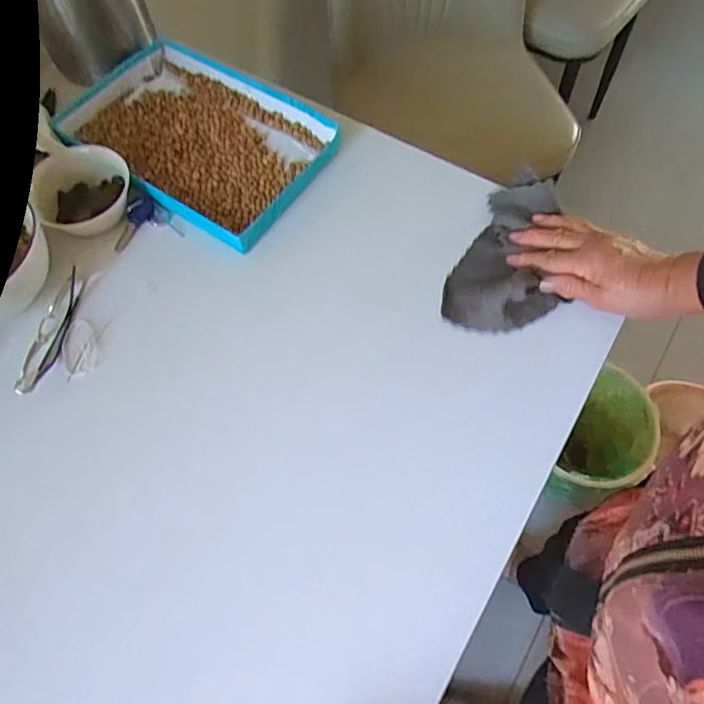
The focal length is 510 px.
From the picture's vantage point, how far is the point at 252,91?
1.984 feet

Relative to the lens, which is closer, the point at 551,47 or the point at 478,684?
the point at 478,684

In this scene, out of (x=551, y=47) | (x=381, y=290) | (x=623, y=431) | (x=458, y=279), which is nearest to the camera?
(x=458, y=279)

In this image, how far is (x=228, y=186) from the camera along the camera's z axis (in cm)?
56.3

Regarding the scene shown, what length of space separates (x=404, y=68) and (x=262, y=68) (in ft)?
1.086

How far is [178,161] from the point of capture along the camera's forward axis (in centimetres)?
57.2

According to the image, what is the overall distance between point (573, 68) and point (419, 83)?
0.365m

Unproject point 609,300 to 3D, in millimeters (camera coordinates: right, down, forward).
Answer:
(242, -49, 483)

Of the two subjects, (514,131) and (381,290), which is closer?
(381,290)

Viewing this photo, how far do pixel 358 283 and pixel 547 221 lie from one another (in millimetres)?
214

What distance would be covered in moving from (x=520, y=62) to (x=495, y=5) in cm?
46.0

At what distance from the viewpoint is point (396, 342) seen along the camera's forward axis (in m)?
0.606

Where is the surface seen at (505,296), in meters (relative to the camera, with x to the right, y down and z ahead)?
(0.149, -0.054, 0.497)

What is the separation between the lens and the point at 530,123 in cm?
107.2

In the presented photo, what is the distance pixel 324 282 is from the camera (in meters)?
0.594

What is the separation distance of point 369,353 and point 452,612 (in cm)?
30.4

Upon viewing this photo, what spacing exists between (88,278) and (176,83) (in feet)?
0.883

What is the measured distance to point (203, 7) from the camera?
39.85 inches

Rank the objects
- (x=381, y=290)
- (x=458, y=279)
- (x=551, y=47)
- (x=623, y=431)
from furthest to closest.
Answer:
(x=551, y=47) → (x=623, y=431) → (x=381, y=290) → (x=458, y=279)

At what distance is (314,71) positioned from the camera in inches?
44.06

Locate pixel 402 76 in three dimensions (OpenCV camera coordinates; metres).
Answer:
(0.102, -0.555, 1.036)

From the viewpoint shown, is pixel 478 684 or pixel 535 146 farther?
pixel 535 146

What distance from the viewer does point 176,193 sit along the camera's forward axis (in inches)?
21.93
